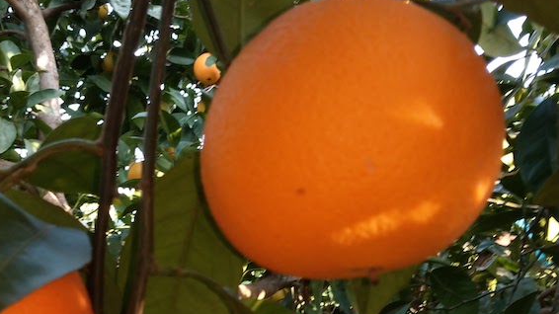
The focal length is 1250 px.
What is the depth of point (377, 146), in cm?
32.8
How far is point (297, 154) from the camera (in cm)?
33.2
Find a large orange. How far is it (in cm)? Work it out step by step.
Position in the image: (353, 138)
Edges: (213, 209), (486, 70)
Apparent size = √((486 − 213)² + (209 − 70)²) = 306 px
Actual size ≈ 8.2 cm
Distance from the camera = focal length × actual size / apparent size = 1250 × 8.2 / 306 = 33.5 cm
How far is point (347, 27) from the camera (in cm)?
33.5
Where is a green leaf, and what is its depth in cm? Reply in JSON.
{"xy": [181, 295], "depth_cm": 42.8}
